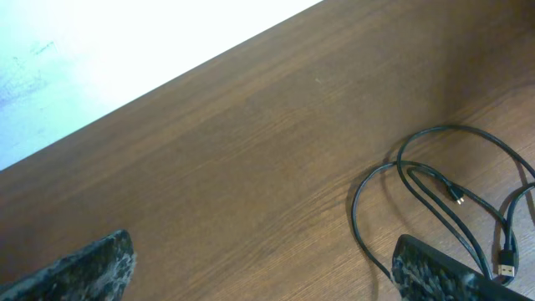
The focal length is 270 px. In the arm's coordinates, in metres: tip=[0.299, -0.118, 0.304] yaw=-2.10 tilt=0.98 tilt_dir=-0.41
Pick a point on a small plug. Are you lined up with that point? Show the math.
Small plug: pixel (506, 256)
Spot straight below the gripper: (307, 288)
Offset right in the image ~ 0.254 m
Offset up in the image ~ 0.036 m
Image right, in the arm's axes = (cos(yaw), sin(yaw)) = (cos(-2.10), sin(-2.10)) = (-0.505, -0.863)
Image up, in the arm's axes = (-sin(yaw), cos(yaw)) = (0.863, -0.505)
Move = offset right * image right + offset up * image up = 0.254 * (-0.505, -0.863) + 0.036 * (0.863, -0.505) = (-0.097, -0.237) m
New position = tip + move = (0.299, -0.118) + (-0.097, -0.237) = (0.202, -0.355) m
Length of the move = sqrt((-0.097)**2 + (-0.237)**2) = 0.256 m
Lined up (within 0.02 m)? 0.256 >= 0.02, so no
